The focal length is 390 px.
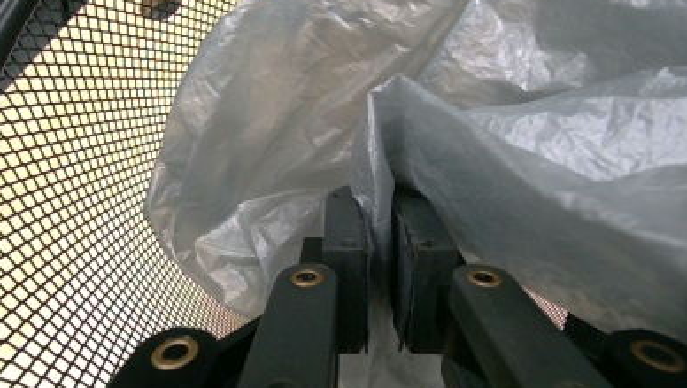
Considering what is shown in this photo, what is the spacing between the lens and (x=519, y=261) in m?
0.101

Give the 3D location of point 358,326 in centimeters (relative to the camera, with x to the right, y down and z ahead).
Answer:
(0.3, 2.9, 8.4)

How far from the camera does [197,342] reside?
62mm

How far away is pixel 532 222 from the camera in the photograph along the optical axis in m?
0.093

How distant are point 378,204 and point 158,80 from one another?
1.308ft

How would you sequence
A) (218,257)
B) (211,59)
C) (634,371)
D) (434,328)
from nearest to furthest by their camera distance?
(634,371) < (434,328) < (211,59) < (218,257)

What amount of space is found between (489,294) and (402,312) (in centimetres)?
2.4

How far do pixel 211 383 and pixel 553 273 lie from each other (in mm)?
81

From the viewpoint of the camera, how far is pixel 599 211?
84mm

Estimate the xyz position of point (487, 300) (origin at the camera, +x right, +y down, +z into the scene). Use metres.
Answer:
(0.026, 0.019, 0.068)

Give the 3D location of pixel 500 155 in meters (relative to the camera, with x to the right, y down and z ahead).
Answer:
(0.037, -0.009, 0.092)

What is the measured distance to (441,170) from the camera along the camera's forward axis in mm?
110

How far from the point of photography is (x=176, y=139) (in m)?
0.141

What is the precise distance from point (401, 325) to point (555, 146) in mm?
58

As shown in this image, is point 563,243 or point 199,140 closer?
point 563,243

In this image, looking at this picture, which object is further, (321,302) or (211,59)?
(211,59)

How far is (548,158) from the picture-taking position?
9.4cm

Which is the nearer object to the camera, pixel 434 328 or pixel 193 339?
pixel 193 339

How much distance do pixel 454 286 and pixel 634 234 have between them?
1.60 inches

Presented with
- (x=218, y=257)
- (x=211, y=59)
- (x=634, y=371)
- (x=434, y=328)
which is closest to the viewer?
(x=634, y=371)

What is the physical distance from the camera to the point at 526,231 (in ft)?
0.309

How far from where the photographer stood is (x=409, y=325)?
85mm
